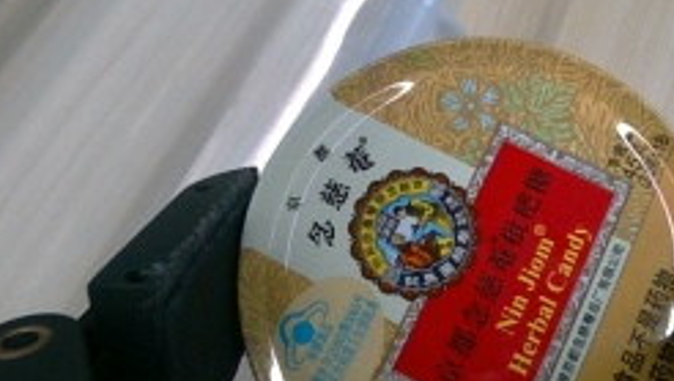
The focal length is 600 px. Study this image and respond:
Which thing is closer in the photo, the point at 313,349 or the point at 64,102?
the point at 313,349

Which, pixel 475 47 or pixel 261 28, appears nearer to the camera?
pixel 475 47

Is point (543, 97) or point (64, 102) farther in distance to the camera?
point (64, 102)

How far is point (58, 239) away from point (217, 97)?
3.37 inches

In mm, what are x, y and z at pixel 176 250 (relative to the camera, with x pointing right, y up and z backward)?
(-19, -7, -74)

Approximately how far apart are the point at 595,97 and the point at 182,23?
0.241 metres

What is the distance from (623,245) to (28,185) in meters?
0.253

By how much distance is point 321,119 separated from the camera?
8.3 centimetres

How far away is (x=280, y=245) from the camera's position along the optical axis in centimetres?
8.2

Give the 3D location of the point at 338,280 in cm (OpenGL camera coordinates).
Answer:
(0.0, -1.2, -8.0)

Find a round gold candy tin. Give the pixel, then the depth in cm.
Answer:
(486, 278), 7.7 cm

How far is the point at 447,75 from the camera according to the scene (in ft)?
0.266

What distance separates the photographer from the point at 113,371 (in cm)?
7.1

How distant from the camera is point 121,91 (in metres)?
0.277

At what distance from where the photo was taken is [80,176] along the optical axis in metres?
0.266

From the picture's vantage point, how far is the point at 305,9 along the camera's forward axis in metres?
0.280

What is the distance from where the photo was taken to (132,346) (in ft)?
0.228
